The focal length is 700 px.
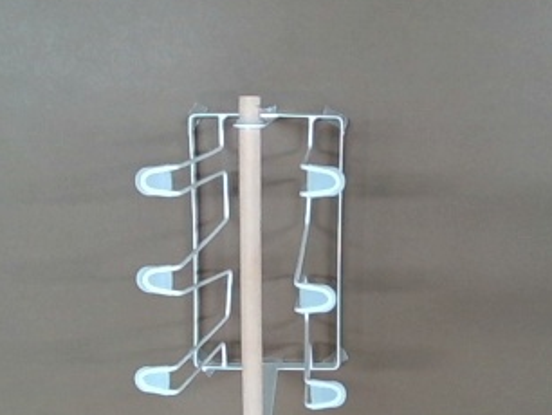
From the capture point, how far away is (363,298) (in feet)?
2.061

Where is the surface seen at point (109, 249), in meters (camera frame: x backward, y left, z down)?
(-0.636, 0.148, 0.038)

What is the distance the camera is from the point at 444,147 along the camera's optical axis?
0.605 meters

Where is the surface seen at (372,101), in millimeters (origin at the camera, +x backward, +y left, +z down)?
(-603, -84, -90)

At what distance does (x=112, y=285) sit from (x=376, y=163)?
26.1cm

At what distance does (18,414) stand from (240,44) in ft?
1.310

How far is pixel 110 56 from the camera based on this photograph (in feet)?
2.006

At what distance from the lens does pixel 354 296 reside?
0.628 meters

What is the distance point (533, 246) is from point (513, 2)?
0.694ft

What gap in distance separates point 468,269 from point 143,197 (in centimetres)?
29.6

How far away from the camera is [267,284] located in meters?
0.631

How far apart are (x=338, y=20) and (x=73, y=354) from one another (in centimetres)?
38.3

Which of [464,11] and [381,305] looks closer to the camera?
[464,11]

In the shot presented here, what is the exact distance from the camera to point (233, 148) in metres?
0.614

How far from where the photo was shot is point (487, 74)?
59.4cm

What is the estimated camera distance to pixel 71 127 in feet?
2.040

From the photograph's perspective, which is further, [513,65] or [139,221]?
[139,221]

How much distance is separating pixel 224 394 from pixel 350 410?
0.119 m

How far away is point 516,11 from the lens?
58.5 cm

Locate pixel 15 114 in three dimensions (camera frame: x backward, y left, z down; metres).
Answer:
(-0.623, 0.225, -0.080)
